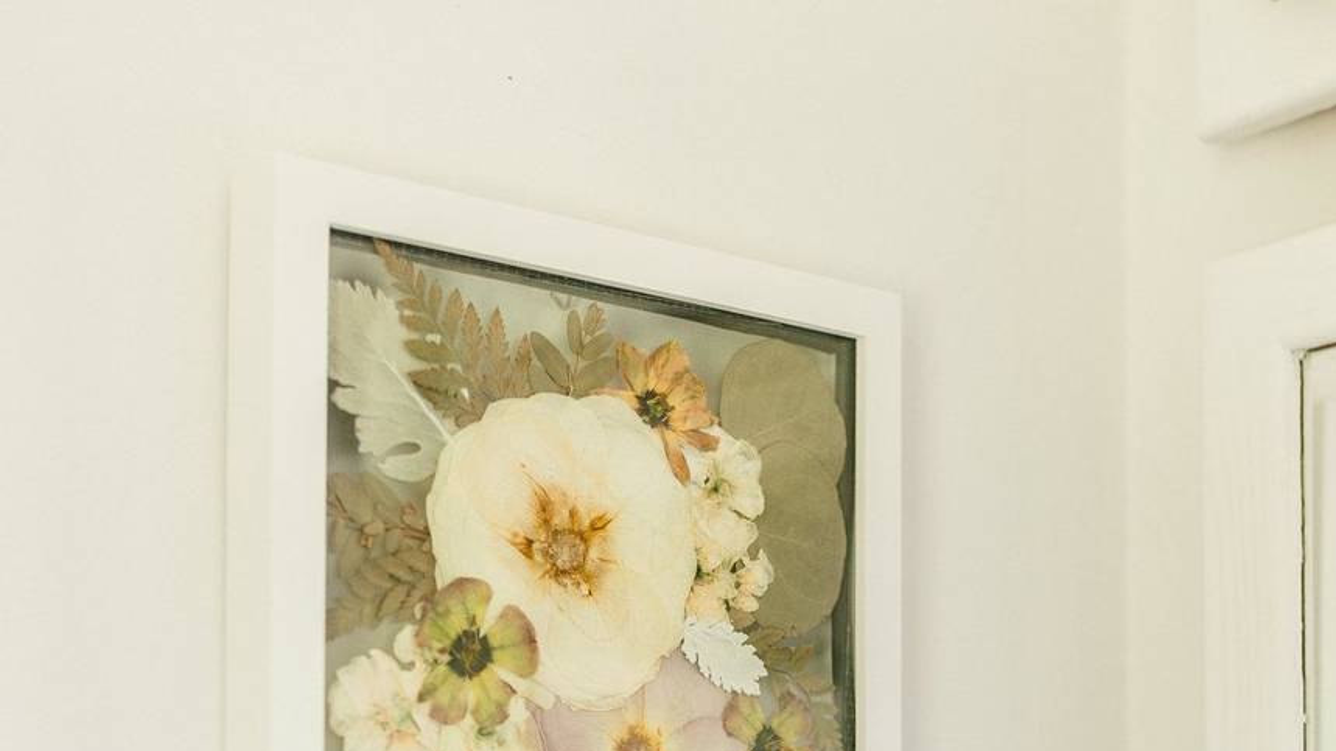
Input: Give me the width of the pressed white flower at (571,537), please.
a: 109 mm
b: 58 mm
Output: a: 109 mm
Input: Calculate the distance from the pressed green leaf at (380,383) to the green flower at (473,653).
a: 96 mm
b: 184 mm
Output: a: 96 mm
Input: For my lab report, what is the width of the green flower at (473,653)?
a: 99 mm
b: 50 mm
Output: b: 50 mm
